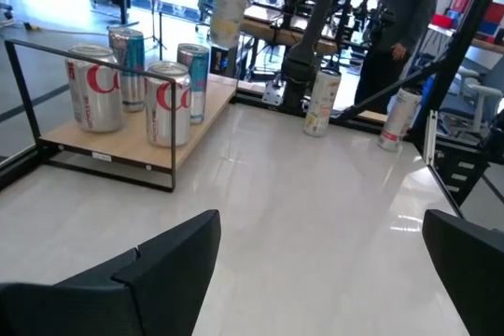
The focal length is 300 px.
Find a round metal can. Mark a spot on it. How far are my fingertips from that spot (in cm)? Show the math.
Where the fingertips would meet: pixel (323, 223), depth: about 11.0 cm
Round metal can: pixel (193, 52), depth: about 50.3 cm
Forward = object depth - fingertip depth = 50.3 - 11.0 = 39.3 cm
Right of the fingertips: about -18.0 cm
Down from the fingertips: about -21.7 cm
Straight-line distance = sqrt(forward^2 + right^2 + down^2) = sqrt(39.3^2 + (-18.0)^2 + (-21.7)^2) = 48.4 cm
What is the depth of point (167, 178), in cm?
48.7
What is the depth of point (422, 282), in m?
0.453
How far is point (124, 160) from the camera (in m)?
0.441
